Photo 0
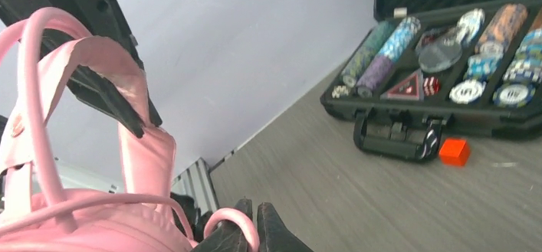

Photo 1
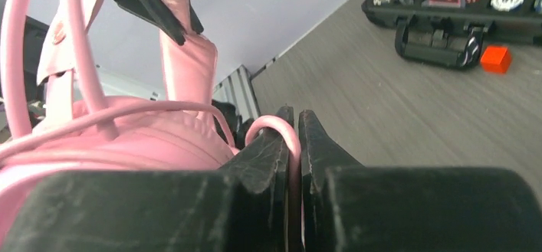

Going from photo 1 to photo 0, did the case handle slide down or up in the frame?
Down.

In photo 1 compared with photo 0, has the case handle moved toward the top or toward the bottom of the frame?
Toward the top.

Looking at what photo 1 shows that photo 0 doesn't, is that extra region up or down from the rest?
Down.

